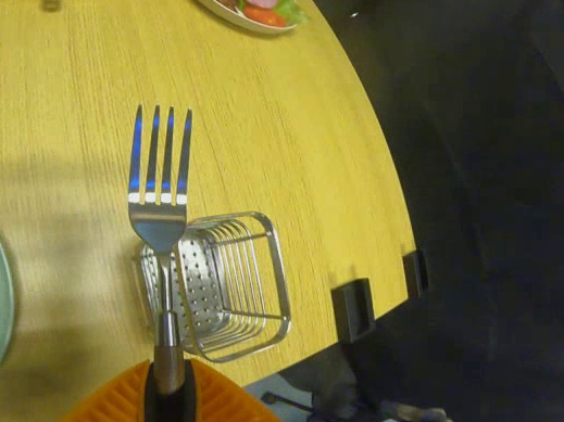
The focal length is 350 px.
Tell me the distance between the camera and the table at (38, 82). 25.1 centimeters.
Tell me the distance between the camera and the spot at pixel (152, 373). 11.4 centimeters.
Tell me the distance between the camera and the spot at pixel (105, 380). 22.7 centimeters.
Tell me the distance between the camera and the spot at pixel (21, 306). 20.0 centimeters.
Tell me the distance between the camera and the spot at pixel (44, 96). 25.2 centimeters.
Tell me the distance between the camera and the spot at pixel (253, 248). 34.6 centimeters.
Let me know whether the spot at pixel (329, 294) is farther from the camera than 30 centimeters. Yep.
